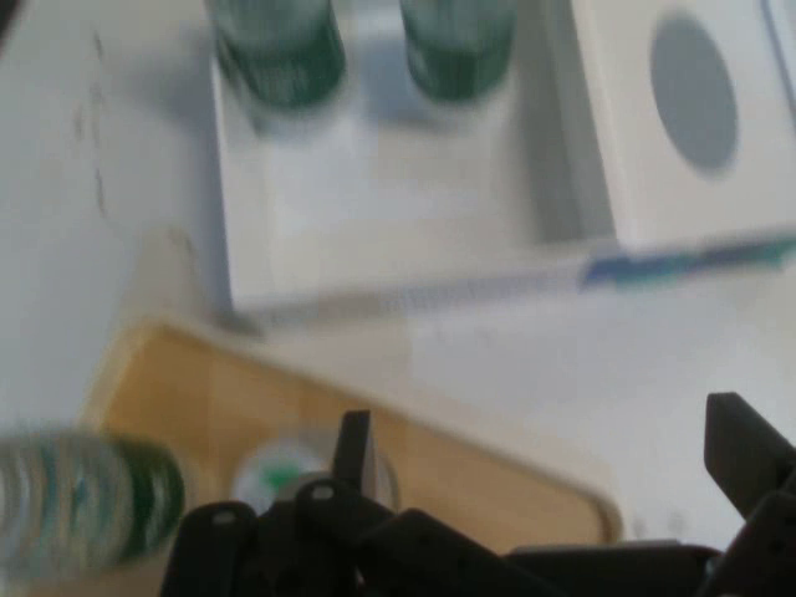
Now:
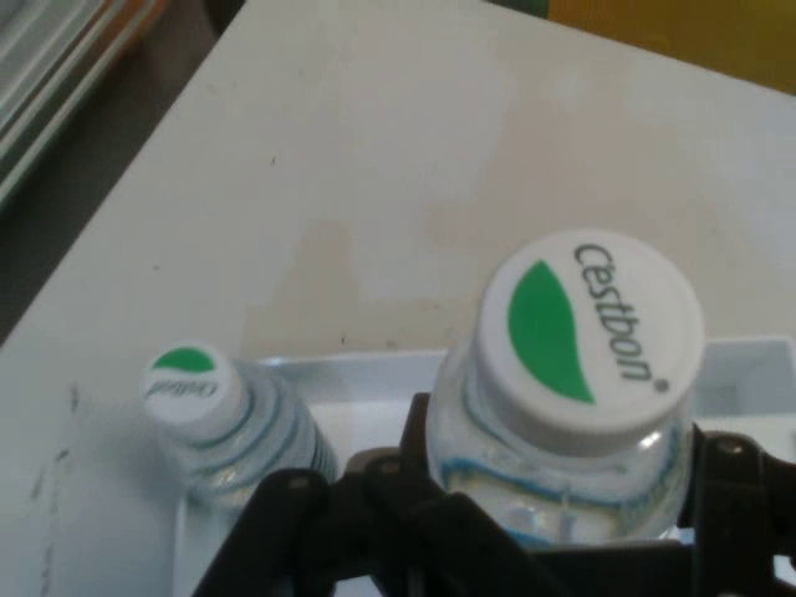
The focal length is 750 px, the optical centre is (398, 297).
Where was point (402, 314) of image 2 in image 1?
out of view
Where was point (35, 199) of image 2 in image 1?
out of view
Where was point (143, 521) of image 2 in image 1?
[180, 144]
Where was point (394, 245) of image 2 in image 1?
out of view
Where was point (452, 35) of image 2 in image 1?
out of view
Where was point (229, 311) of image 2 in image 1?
out of view
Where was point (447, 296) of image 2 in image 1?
out of view
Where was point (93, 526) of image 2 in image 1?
[136, 152]
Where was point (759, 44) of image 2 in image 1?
out of view
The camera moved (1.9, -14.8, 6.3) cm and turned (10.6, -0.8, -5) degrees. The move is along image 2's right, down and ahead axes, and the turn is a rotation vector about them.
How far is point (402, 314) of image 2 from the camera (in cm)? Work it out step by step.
In image 1: out of view, so can't triangulate
Depth by eye ≈ 47.8 cm
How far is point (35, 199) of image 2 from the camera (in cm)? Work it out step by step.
In image 1: out of view, so can't triangulate
Depth by eye ≈ 59.1 cm
